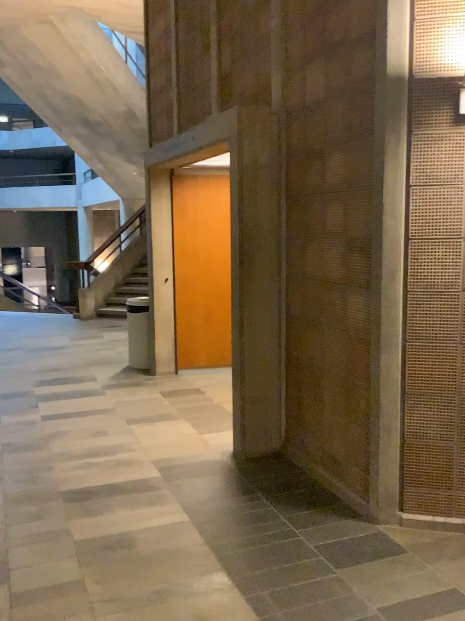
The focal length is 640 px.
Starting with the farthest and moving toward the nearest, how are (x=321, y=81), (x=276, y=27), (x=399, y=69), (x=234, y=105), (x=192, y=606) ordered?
1. (x=234, y=105)
2. (x=276, y=27)
3. (x=321, y=81)
4. (x=399, y=69)
5. (x=192, y=606)

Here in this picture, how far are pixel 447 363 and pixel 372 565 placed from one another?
1007mm

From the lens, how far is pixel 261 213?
4.03m

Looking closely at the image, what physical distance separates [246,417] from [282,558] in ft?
4.41

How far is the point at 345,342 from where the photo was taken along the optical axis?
3491mm

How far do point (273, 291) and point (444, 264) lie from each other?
132cm

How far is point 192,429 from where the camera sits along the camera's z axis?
4828 mm

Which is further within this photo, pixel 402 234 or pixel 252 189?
pixel 252 189

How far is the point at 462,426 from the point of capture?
3141 mm

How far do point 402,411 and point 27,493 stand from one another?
7.04 ft

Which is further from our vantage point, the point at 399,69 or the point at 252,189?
the point at 252,189

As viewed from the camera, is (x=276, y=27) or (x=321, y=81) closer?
(x=321, y=81)

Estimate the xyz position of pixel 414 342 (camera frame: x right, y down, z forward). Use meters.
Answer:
(0.90, 0.16, 3.15)

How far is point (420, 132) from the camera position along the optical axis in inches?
118

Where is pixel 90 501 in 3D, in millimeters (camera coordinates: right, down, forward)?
(-783, 1056, 3542)

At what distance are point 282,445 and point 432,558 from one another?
1478 millimetres

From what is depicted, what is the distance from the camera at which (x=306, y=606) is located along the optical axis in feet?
8.45

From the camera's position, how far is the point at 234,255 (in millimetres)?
4136

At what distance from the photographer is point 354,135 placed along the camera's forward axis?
3266 mm

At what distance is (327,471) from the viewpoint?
12.2ft

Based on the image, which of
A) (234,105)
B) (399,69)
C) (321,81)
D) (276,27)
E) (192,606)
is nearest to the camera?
(192,606)

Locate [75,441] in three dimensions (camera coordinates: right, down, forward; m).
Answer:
(-1.10, 0.92, 4.50)

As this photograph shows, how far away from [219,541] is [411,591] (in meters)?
0.93
